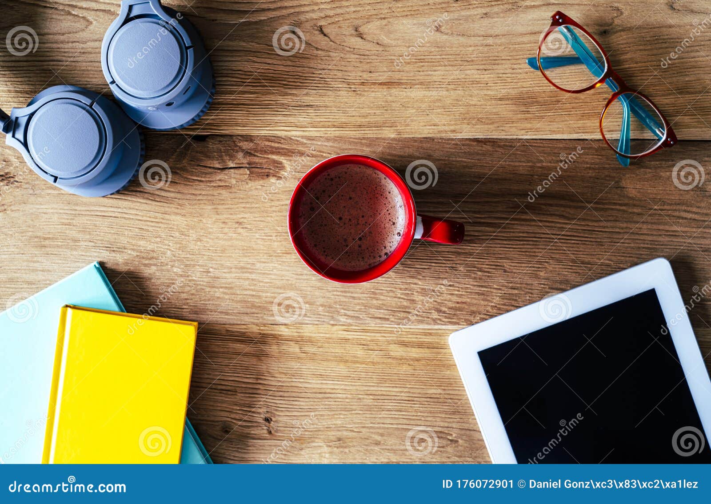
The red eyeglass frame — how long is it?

around 5.1in

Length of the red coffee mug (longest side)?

around 4.8in

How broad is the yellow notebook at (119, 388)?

around 4.2in

